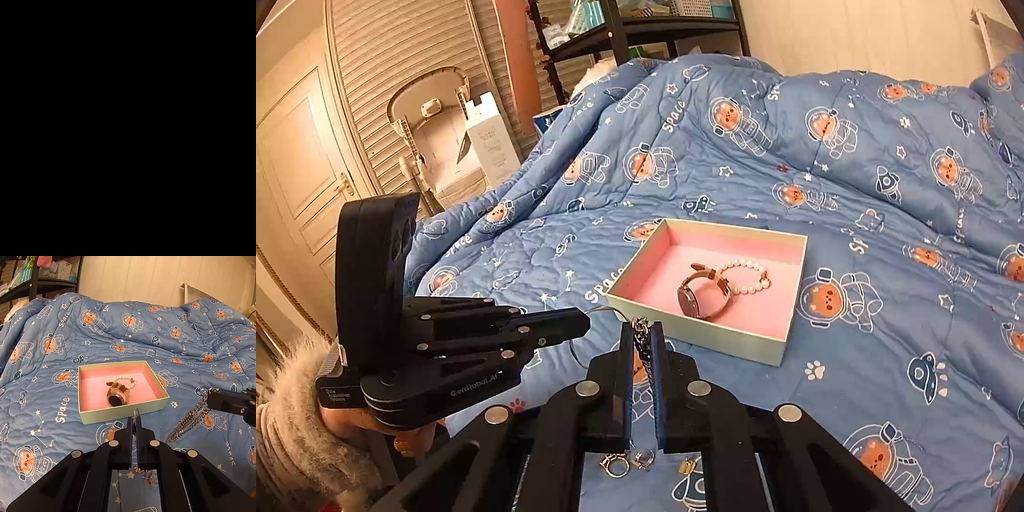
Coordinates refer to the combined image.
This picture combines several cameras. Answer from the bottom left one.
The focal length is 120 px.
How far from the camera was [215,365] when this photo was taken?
0.480 metres

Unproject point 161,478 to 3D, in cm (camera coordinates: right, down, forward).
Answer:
(1.7, 4.9, 4.7)

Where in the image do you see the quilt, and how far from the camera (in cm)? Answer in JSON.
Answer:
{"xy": [36, 413], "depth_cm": 22.5}

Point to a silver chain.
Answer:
(189,423)

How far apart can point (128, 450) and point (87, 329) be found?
498 mm

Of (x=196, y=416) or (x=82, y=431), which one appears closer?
(x=196, y=416)

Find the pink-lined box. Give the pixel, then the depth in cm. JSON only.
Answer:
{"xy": [122, 411], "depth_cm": 24.4}

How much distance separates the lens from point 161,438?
0.751 feet

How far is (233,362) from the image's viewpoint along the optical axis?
41.9 cm

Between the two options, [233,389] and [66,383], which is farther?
[233,389]

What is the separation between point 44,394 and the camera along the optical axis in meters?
0.274

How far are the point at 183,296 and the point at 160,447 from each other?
1534mm

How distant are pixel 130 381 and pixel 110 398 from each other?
107mm

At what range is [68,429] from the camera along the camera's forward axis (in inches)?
8.61

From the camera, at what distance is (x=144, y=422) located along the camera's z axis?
26.2 centimetres

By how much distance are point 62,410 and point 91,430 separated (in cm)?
8.6

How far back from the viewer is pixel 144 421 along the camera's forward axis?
0.263 m

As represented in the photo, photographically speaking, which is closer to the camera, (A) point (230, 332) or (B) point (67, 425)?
(B) point (67, 425)

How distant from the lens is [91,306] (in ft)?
1.404

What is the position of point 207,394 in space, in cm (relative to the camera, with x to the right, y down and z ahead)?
(7.9, 1.0, 10.2)
